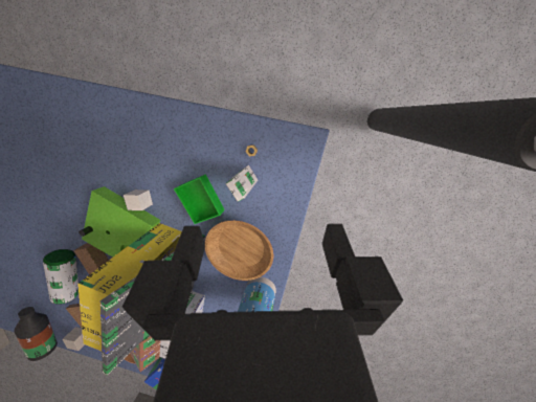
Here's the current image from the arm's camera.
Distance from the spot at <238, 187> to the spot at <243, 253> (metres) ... 0.183
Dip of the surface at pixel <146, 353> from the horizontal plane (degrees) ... 60
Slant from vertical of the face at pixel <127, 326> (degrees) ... 12
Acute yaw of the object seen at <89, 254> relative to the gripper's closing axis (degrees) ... 77
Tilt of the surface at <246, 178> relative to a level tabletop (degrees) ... 90
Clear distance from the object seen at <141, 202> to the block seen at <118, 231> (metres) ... 0.008
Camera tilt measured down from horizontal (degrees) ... 66
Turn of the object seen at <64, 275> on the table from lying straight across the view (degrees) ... 72
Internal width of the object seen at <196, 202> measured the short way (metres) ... 0.053
